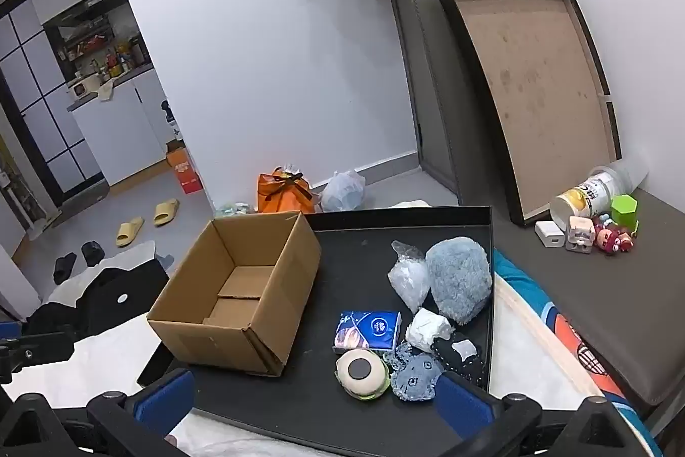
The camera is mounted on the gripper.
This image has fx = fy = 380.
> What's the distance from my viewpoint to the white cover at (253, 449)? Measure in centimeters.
Roughly 36.5 centimeters.
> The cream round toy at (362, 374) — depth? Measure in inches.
14.6 inches or so.
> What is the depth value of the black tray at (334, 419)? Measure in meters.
Roughly 0.372 meters from the viewpoint.
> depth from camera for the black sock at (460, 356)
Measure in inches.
It's 13.8 inches away.
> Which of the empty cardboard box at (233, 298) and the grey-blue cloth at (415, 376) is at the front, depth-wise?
That's the grey-blue cloth.
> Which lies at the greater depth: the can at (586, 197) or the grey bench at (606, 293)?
It would be the can.
